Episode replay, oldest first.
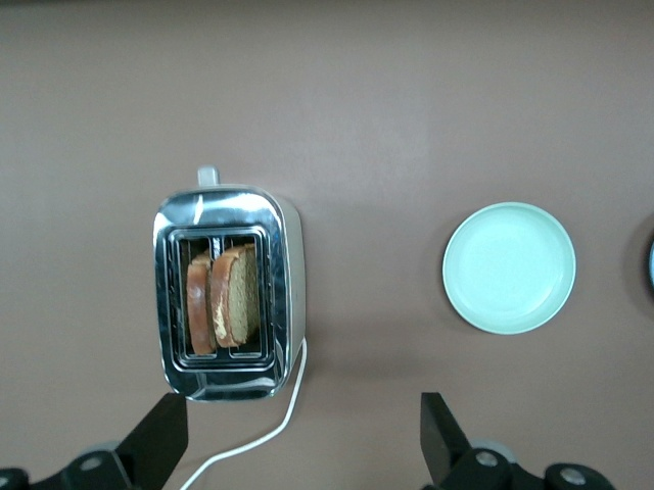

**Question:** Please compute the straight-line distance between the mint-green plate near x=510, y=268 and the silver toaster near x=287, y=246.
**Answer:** 36.1 cm

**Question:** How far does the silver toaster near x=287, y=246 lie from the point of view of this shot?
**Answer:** 45.7 cm

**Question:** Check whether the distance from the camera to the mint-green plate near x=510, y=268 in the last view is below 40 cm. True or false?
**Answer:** False

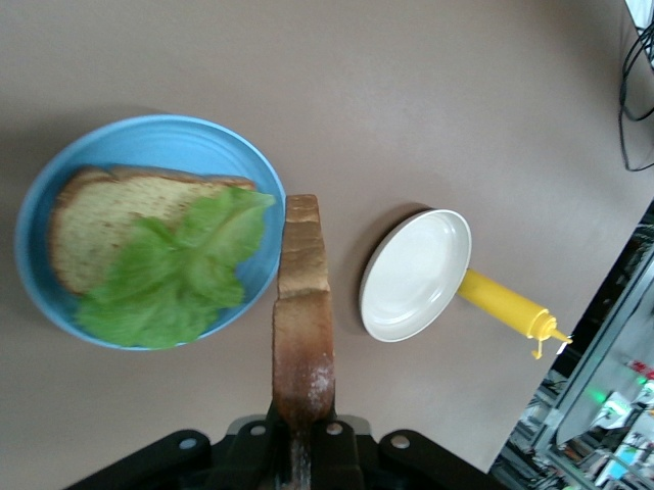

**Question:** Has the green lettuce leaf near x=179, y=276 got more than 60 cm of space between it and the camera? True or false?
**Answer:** False

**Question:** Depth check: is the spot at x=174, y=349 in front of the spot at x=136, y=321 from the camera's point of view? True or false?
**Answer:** False

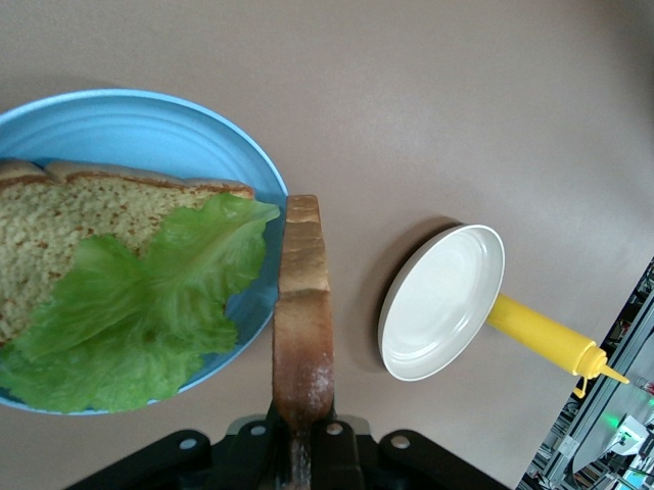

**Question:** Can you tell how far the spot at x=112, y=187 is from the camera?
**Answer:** 20.6 cm

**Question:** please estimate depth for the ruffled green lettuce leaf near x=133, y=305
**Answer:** 23.0 cm

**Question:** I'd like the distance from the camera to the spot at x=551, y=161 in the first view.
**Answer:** 60.0 cm

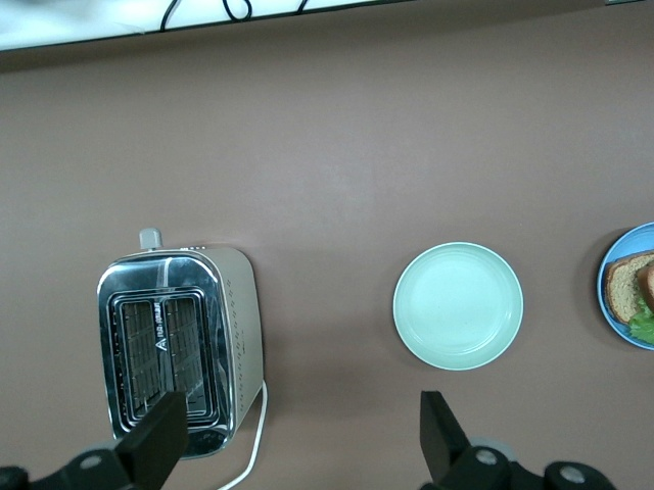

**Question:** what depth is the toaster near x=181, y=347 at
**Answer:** 47.9 cm

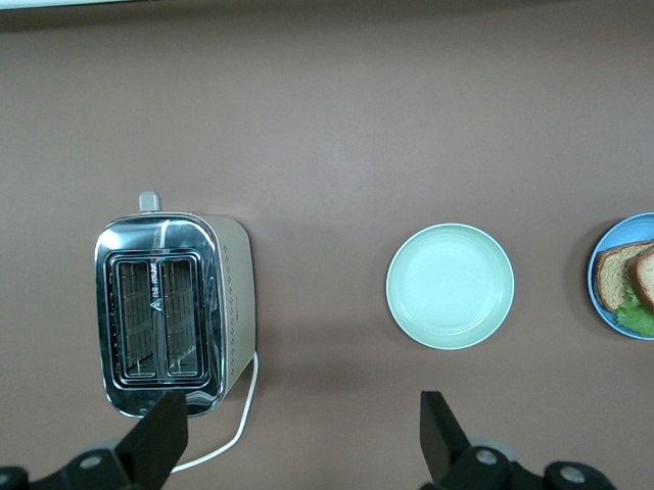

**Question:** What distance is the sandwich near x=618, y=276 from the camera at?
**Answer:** 59.9 cm

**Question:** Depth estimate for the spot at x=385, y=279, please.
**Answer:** 63.9 cm

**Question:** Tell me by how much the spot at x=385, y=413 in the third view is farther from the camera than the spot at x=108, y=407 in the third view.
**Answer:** 27.1 cm

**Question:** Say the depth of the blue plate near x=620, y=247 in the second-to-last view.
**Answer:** 60.3 cm

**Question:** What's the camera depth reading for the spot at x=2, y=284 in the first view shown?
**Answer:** 64.4 cm

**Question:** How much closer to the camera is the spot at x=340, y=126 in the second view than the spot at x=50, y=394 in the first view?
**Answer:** 26.8 cm

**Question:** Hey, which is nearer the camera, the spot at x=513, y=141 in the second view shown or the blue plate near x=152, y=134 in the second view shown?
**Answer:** The blue plate near x=152, y=134 in the second view shown

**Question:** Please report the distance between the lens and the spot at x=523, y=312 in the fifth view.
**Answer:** 63.5 cm

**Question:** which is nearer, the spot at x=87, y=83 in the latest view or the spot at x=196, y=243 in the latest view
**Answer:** The spot at x=196, y=243 in the latest view

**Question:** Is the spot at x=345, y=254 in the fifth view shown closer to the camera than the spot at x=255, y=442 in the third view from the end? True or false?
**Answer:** False

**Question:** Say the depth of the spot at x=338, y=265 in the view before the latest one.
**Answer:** 63.1 cm

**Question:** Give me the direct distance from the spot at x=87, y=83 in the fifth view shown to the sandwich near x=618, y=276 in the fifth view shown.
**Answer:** 89.1 cm

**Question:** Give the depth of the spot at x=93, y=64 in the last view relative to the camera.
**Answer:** 63.3 cm

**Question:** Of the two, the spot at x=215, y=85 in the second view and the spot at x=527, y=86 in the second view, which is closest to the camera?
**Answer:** The spot at x=215, y=85 in the second view

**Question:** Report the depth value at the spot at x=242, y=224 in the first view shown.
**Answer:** 44.3 cm

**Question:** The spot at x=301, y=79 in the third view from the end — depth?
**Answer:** 26.6 cm

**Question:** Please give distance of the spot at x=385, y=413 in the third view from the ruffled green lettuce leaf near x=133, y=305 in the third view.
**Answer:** 39.2 cm

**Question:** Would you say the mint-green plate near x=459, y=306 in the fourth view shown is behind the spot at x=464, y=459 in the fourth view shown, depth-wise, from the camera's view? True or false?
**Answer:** True

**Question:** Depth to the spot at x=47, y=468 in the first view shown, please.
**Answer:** 66.4 cm

